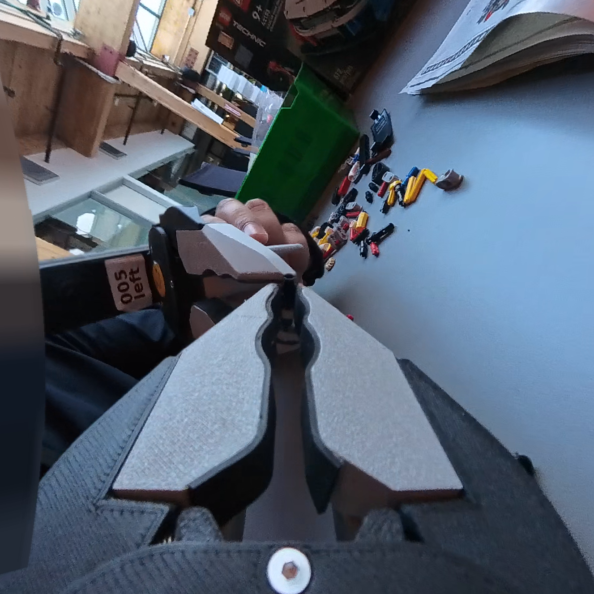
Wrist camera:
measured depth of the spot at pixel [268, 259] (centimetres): 15.6
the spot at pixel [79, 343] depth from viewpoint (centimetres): 41.7
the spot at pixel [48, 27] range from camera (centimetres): 399.7
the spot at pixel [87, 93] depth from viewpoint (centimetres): 468.1
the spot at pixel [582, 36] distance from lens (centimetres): 14.8
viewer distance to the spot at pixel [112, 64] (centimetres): 463.9
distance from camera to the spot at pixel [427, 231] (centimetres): 22.0
